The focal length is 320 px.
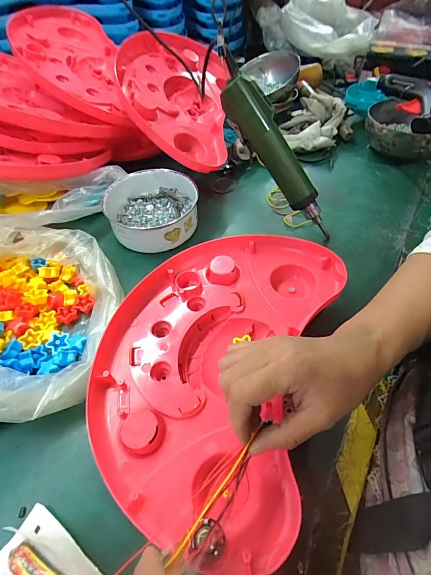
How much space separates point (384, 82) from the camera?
0.60 metres

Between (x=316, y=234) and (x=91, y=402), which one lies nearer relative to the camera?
(x=91, y=402)

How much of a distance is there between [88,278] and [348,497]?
0.38 meters

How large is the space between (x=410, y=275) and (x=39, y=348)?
16.06 inches

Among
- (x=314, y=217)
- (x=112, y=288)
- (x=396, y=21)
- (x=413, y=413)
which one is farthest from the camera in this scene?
(x=396, y=21)

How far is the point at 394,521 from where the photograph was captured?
0.25 metres

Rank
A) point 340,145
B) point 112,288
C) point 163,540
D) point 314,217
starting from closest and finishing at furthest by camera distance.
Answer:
1. point 163,540
2. point 112,288
3. point 314,217
4. point 340,145

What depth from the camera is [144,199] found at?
539 mm

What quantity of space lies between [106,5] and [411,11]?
0.69 meters

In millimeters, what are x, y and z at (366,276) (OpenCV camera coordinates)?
(208, -15, 443)

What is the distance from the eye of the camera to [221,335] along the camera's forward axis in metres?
0.37

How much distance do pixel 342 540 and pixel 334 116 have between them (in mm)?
674

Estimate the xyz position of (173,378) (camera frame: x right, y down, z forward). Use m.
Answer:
(-0.043, 0.093, 0.328)

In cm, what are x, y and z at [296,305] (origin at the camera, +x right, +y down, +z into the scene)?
(9.5, 2.1, 37.9)

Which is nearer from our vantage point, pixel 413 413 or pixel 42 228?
pixel 413 413

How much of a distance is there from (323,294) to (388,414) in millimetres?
143

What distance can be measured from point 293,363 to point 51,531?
0.25 meters

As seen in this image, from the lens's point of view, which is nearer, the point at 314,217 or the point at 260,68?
the point at 314,217

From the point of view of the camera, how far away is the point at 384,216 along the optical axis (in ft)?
1.71

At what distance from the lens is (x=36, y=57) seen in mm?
471

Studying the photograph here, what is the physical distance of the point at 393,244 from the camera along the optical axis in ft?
1.58

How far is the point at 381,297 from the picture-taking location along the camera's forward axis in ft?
1.03

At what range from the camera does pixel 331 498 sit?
28.9 centimetres
